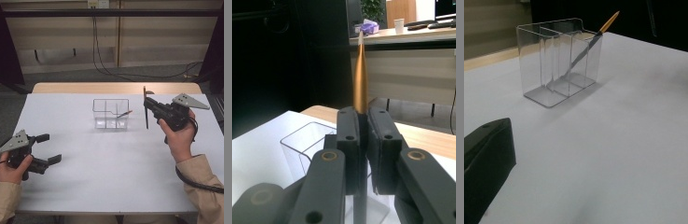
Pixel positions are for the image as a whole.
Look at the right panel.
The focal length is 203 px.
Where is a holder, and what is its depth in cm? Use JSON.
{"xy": [554, 61], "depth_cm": 25.8}
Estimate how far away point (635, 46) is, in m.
0.604
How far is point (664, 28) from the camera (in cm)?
84.9
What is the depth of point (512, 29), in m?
1.649
